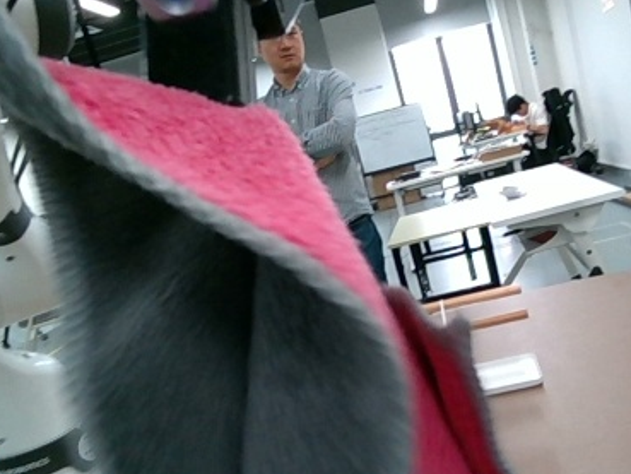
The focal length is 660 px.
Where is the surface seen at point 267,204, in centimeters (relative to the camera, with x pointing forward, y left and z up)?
(13.2, 0.9, 0.6)

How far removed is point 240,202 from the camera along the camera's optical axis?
12.9 centimetres

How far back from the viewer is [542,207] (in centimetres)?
237.9

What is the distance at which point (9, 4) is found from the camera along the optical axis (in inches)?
22.09

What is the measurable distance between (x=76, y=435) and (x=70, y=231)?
75.6 cm

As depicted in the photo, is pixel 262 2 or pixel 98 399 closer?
pixel 98 399

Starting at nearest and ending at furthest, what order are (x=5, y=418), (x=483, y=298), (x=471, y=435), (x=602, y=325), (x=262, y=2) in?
(x=471, y=435), (x=262, y=2), (x=5, y=418), (x=602, y=325), (x=483, y=298)

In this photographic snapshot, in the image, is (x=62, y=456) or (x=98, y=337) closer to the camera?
(x=98, y=337)

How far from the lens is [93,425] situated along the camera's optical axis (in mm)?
120

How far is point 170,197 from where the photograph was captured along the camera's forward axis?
0.122 m

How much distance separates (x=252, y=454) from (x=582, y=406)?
0.784 meters

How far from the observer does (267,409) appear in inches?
4.99

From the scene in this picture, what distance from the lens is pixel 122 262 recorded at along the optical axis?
5.06 inches

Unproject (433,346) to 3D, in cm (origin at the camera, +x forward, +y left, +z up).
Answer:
(15.0, -2.7, -2.5)

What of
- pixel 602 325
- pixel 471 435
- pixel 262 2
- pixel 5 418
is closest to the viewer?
pixel 471 435

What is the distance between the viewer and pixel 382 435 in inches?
4.69

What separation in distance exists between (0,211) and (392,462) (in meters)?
0.682

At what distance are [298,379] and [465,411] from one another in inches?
1.73

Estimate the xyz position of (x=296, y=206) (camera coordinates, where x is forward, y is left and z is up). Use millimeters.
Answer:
(135, 3, 6)

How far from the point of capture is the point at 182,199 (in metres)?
0.122

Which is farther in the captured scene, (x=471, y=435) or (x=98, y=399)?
(x=471, y=435)

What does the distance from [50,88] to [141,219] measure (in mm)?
28

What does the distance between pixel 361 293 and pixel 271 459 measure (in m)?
0.036
